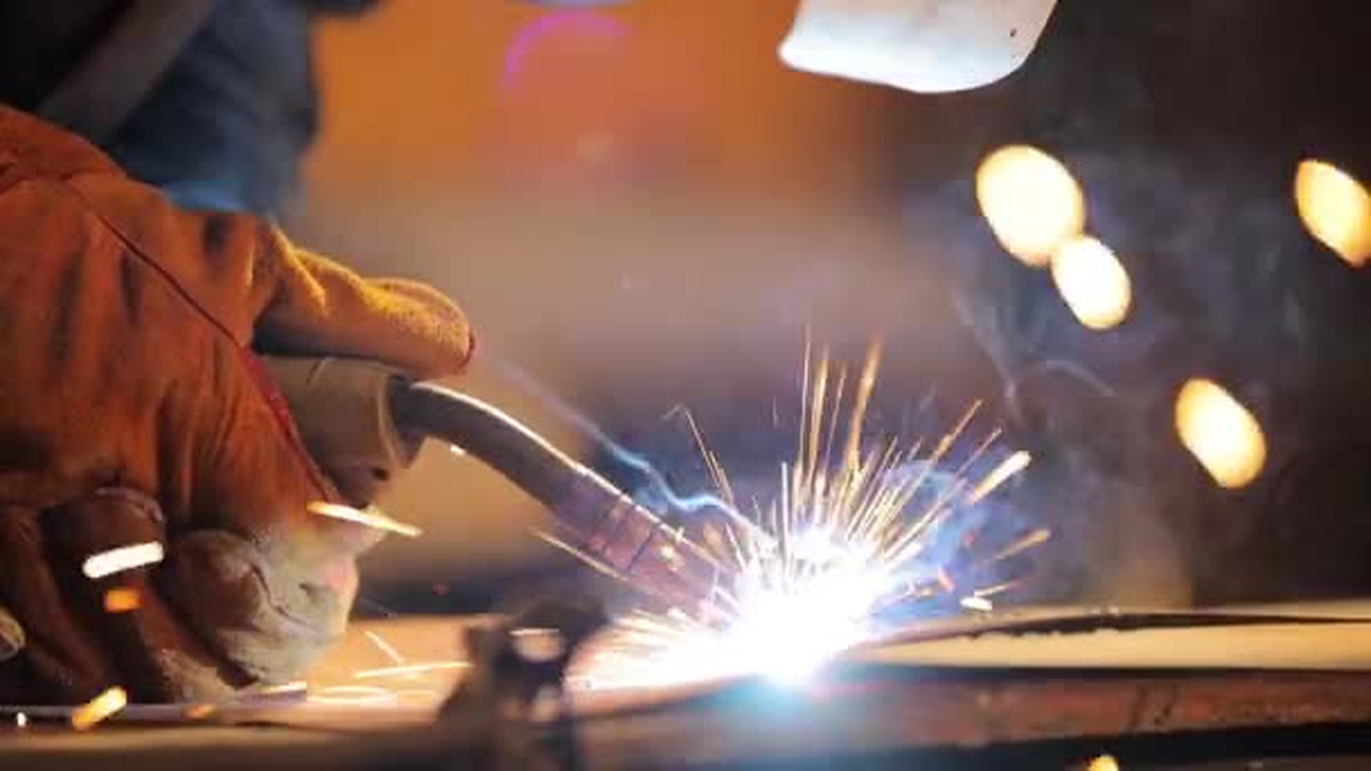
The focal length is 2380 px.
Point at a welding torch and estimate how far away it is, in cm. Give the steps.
Position in the image: (418, 411)
Endpoints: (269, 366), (715, 573)
Size in the image = √((715 − 269)² + (573 − 366)²) = 492 px
Actual size ≈ 19.0 cm
Depth = focal length × actual size / size in the image = 2380 × 19.0 / 492 = 91.9 cm
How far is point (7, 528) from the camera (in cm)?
80.6
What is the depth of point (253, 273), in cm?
86.3
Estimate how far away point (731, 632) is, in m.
0.944
